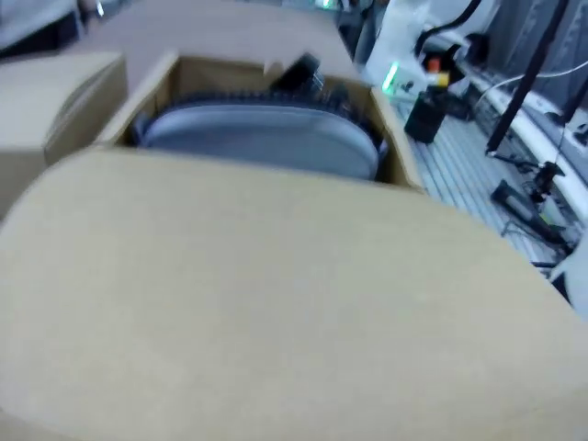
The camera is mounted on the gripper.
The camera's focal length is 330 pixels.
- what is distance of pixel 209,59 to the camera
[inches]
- Around 12.9 in.
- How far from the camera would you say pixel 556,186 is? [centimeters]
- Approximately 60.4 cm.
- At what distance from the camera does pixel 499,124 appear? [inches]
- The depth is 21.2 in.
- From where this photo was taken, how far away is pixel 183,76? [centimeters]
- 33.7 cm, roughly.
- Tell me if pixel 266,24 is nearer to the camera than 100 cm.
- yes
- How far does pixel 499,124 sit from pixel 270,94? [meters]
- Close to 0.506 m.
